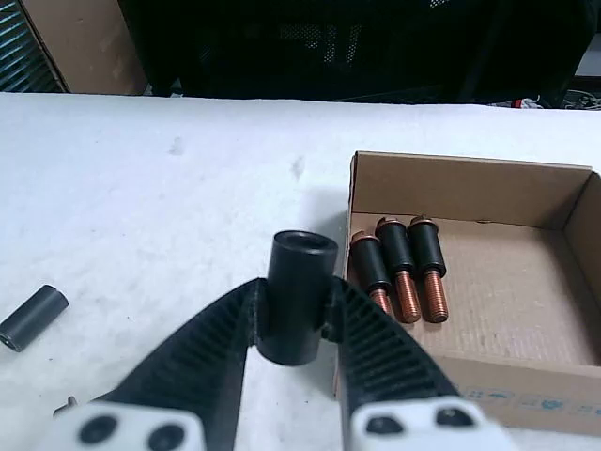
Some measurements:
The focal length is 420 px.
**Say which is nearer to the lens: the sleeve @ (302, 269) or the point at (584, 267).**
the sleeve @ (302, 269)

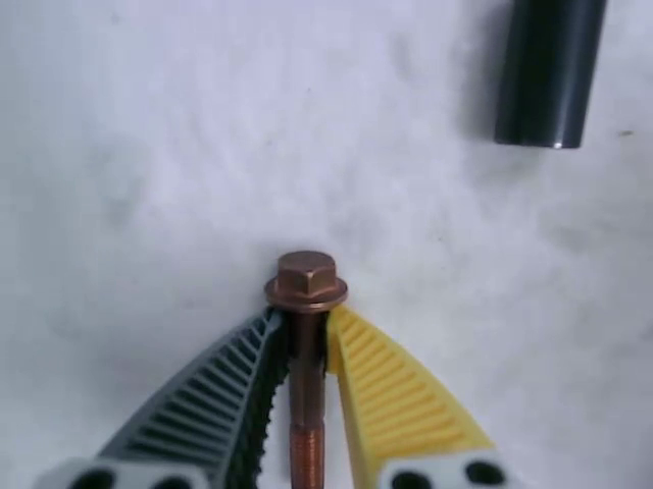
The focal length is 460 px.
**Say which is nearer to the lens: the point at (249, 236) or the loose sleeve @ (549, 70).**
the loose sleeve @ (549, 70)

